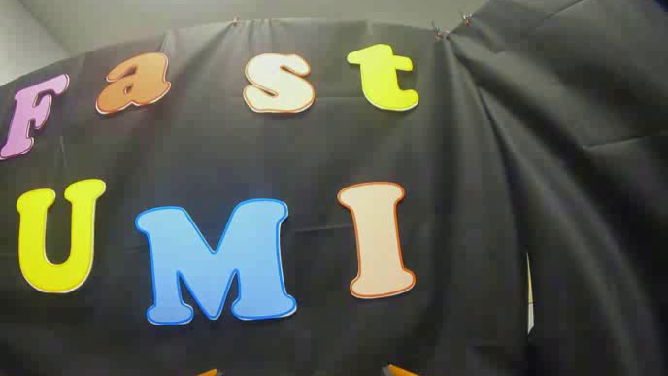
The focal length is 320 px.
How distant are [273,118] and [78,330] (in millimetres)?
806

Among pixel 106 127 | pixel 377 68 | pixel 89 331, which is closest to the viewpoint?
pixel 89 331

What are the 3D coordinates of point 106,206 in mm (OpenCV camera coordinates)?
(-554, 25, 617)

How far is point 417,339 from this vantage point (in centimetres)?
67.4

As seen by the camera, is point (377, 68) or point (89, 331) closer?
point (89, 331)

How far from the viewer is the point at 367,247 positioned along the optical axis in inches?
28.44

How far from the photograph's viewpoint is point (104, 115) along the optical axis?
0.674 metres

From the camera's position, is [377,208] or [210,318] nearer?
[210,318]

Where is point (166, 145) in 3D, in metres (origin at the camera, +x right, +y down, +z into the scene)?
(-0.413, -0.139, 0.701)

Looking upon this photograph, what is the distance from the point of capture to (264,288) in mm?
650

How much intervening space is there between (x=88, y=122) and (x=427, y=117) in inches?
37.50

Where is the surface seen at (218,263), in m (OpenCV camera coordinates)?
(-0.258, 0.188, 0.646)

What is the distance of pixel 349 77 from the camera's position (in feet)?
2.824

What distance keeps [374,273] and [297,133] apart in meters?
0.433

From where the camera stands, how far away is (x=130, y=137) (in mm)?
681

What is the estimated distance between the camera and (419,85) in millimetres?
889

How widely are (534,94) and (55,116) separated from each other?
1303mm

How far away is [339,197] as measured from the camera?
0.746 metres

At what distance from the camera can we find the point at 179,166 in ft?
2.274

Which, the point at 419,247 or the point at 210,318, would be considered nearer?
the point at 210,318

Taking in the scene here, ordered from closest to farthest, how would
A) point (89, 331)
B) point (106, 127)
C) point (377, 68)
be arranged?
point (89, 331), point (106, 127), point (377, 68)

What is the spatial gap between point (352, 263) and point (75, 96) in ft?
3.216

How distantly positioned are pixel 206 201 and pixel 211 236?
9.5cm
